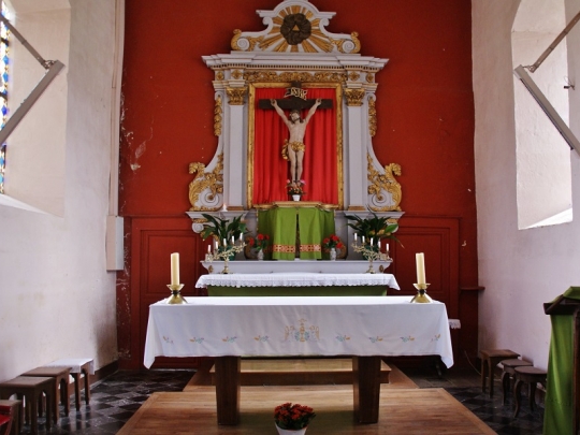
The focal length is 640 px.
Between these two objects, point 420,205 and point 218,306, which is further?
point 420,205

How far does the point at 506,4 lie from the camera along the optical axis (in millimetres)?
7936

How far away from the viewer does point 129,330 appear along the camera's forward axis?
883cm

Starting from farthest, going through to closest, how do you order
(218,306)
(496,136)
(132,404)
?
(496,136) > (132,404) > (218,306)

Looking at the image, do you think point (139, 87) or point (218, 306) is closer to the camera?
point (218, 306)

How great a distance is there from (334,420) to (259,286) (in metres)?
2.53

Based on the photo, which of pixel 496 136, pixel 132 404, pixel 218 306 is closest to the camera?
pixel 218 306

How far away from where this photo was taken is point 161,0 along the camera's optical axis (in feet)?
30.2

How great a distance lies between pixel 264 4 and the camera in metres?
9.24

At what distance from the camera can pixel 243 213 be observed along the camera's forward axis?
28.7ft

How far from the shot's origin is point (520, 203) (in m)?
7.59

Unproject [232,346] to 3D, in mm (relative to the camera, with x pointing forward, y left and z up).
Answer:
(4999, 444, -999)

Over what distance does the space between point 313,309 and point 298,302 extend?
0.21 metres

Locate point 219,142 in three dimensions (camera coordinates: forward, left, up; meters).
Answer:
(9.00, 0.98, 1.05)

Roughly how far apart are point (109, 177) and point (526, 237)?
17.7 ft

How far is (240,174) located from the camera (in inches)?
349

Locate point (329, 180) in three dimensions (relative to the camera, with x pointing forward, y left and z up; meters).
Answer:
(8.98, -0.55, 0.51)

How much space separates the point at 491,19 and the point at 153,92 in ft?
15.5

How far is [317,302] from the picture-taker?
521 centimetres

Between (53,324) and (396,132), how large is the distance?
203 inches

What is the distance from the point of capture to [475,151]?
9.06 m

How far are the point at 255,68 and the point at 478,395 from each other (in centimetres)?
522

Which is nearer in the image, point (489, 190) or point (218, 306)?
point (218, 306)
